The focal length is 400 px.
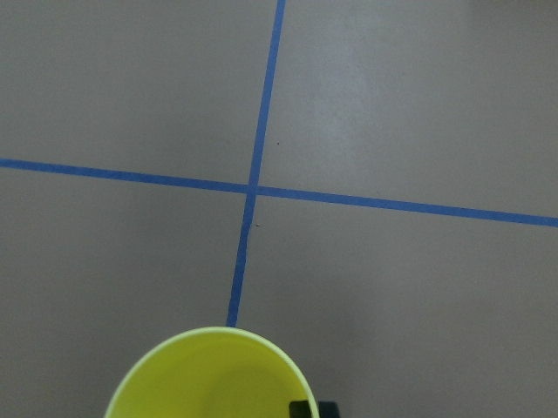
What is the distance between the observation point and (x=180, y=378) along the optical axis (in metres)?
0.206

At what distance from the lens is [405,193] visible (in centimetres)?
43.4

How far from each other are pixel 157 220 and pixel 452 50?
0.402 metres

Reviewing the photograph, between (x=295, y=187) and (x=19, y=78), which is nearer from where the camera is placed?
(x=295, y=187)

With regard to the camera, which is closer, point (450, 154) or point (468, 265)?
point (468, 265)

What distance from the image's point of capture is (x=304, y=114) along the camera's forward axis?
45.9 centimetres

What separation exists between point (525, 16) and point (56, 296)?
24.97 inches

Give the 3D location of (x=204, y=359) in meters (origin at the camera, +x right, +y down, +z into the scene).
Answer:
(-0.038, 0.078, 0.209)

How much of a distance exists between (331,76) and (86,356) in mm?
393

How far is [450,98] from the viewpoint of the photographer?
18.49 inches

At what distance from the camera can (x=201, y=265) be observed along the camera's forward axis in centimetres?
40.5

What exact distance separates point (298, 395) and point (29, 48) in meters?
0.502

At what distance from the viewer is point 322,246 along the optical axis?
41.5cm

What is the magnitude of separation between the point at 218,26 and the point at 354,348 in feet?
1.310

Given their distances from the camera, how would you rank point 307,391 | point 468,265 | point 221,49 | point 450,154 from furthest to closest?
point 221,49 → point 450,154 → point 468,265 → point 307,391

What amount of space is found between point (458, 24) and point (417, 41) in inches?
2.39

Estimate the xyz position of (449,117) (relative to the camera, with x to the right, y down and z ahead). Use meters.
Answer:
(0.197, -0.105, 0.463)

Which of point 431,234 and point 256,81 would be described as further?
point 256,81

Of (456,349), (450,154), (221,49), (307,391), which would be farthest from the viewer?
(221,49)

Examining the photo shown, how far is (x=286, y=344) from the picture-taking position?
38.6cm

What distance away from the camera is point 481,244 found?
42.1 cm

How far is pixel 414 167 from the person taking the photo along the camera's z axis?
1.454 ft

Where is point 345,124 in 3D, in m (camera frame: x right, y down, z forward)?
(0.077, -0.094, 0.456)
